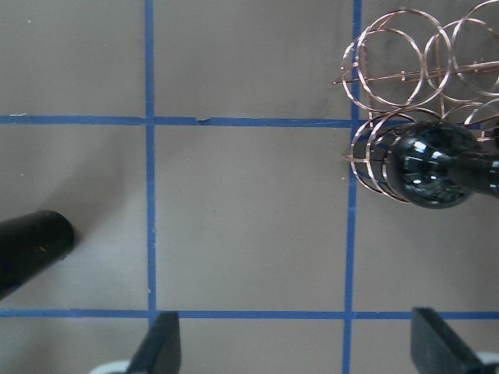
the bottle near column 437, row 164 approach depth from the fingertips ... 0.127 meters.
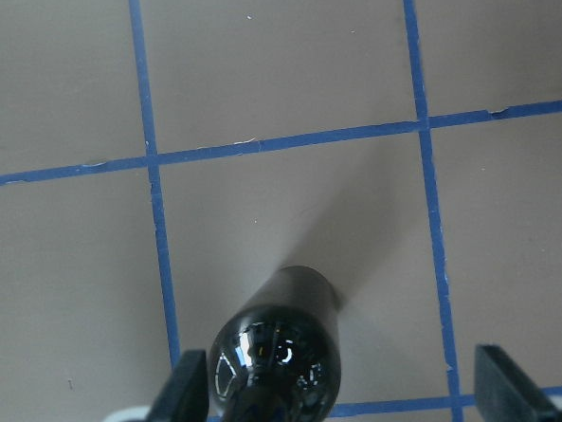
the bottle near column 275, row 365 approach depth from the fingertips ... 0.049 meters.
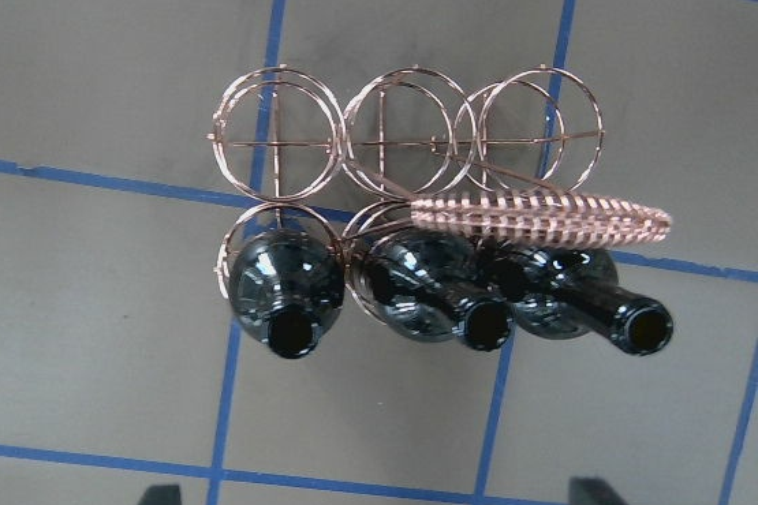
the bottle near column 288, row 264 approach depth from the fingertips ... 0.204 meters.
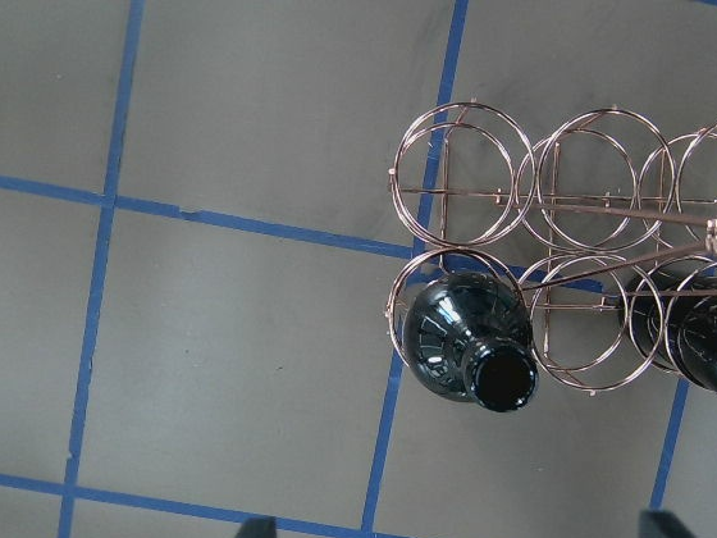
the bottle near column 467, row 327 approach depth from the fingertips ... 0.139 meters.
